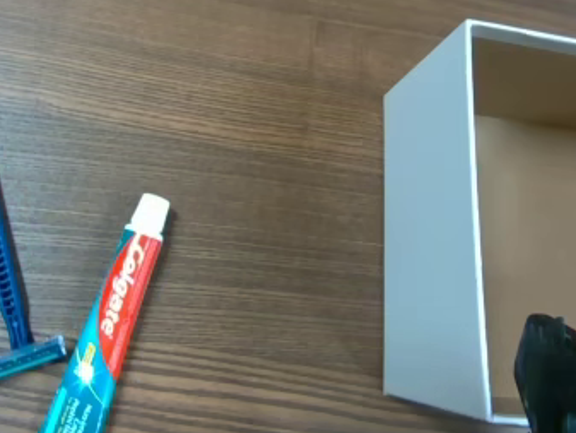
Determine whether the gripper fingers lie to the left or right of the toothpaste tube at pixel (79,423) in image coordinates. right
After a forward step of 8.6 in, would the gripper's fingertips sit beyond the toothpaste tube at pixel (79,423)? yes
